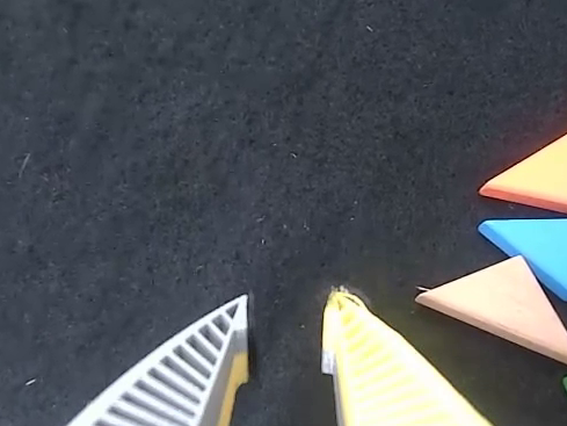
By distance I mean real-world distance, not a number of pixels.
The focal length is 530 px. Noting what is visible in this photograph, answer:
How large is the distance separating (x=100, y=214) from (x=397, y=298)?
3.78 inches

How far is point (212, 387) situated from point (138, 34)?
0.14 metres

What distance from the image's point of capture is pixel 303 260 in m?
0.16

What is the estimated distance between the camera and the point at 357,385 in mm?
98

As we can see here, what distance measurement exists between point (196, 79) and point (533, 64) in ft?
0.38

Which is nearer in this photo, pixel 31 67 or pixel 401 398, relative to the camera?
pixel 401 398

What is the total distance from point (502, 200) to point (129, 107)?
126 mm

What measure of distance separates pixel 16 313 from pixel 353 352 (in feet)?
0.35

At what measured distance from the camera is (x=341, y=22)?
19.0 centimetres

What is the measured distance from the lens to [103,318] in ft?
0.51

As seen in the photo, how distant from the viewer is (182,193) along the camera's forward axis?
0.17 m

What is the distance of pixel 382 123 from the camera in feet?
0.58

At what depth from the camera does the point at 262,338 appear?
0.15 m

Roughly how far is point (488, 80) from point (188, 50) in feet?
0.34

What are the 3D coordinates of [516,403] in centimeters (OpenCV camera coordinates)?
(6.5, 5.3, 14.6)

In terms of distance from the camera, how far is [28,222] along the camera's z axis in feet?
0.55

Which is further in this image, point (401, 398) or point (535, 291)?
point (535, 291)

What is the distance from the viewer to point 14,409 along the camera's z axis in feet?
0.49

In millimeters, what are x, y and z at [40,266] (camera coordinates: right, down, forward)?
(-75, 17, 163)

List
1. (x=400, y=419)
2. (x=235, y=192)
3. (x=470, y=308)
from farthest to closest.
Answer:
(x=235, y=192), (x=470, y=308), (x=400, y=419)

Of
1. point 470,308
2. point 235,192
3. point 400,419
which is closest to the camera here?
point 400,419

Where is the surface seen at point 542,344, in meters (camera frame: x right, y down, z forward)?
(0.071, 0.036, 0.145)

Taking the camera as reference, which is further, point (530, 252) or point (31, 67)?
point (31, 67)
